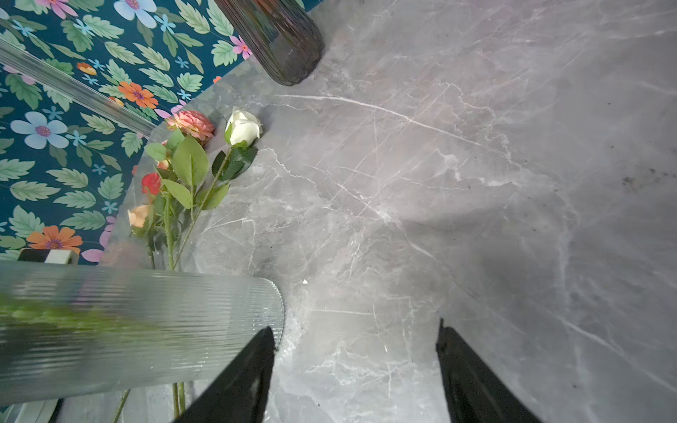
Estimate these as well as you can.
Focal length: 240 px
Query: Which of the white rose at (245,124) or the vase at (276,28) survives longer if the picture is cropped downward from its top?
Options: the white rose | the vase
Result: the white rose
Query: If you read the image row by row starting at the top edge, which of the vase or the white rose at (245,124) comes up first?
Options: the vase | the white rose
Result: the vase
